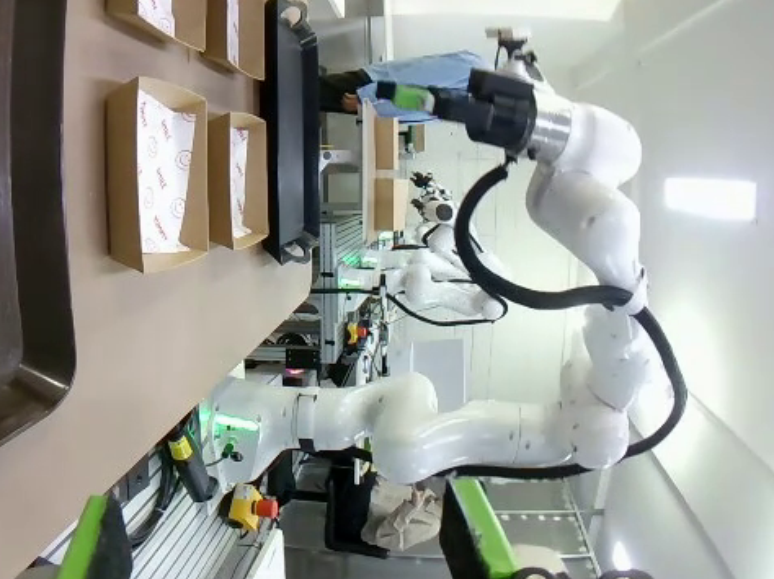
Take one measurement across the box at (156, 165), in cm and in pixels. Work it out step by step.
Real size ≈ 15.8 cm
Opposite edges: (155, 80), (158, 271)
Size in pixels = √((158 - 155)² + (271 - 80)²) = 191 px
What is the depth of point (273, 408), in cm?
102.9
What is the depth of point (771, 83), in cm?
201.3
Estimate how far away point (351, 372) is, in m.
2.736
